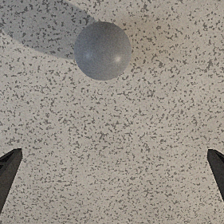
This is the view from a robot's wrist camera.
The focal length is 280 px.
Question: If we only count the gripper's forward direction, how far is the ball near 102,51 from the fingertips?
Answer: around 0.074 m

